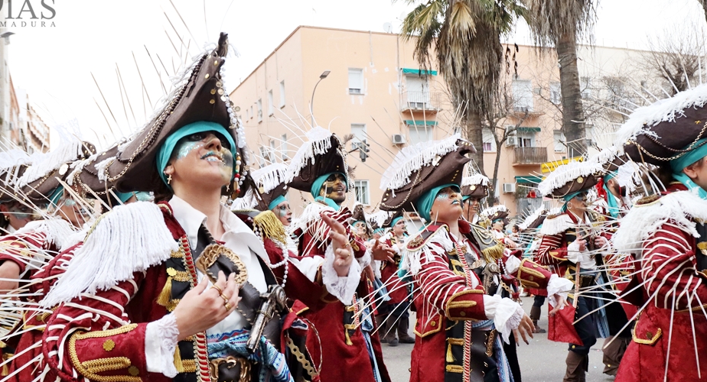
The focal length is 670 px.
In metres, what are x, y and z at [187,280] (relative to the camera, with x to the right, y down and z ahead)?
(-0.61, 0.32, 2.44)

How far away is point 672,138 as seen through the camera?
139 inches

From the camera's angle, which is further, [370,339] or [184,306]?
[370,339]

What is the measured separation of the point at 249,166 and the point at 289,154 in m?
4.91

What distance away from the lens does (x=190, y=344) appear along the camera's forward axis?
2398 mm

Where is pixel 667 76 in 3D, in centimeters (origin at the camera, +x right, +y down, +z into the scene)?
(218, -79, 461)

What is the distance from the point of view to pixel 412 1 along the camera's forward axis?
58.3 ft

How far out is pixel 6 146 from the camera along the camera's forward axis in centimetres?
544

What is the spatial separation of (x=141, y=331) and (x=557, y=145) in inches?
1199

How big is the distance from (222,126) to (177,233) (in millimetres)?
478

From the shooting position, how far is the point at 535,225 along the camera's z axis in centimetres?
1096

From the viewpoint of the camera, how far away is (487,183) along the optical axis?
8.34 meters

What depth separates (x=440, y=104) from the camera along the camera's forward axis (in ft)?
68.0

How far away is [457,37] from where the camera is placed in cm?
1668

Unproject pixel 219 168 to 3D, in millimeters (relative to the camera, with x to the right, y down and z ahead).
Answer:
(-526, -89, 2645)

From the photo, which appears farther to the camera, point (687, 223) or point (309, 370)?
point (687, 223)

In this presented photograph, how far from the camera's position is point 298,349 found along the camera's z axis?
2768 mm

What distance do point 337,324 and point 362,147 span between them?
1.44m

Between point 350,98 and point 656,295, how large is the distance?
2443cm

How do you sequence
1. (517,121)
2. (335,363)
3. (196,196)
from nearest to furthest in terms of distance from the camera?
(196,196)
(335,363)
(517,121)

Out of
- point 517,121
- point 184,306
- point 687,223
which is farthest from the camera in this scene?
point 517,121

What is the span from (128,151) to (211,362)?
884 mm

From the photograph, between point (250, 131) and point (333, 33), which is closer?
point (250, 131)
